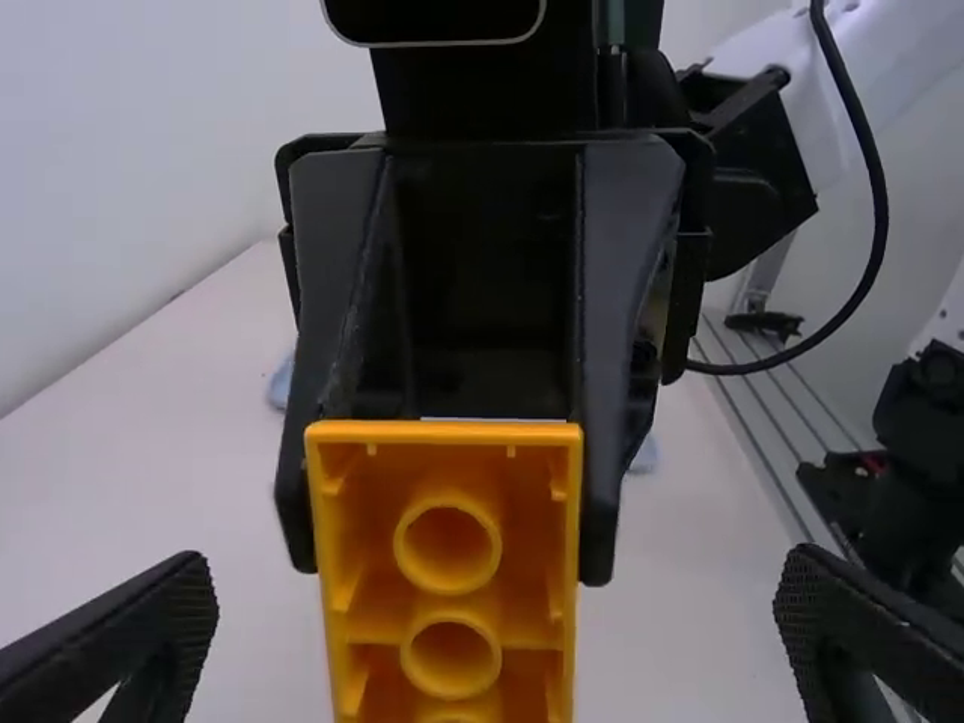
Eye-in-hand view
[INFO] lateral gap from the gripper to the yellow block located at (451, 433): left 0.5 cm
[INFO] the yellow block depth (from camera): 6.4 cm
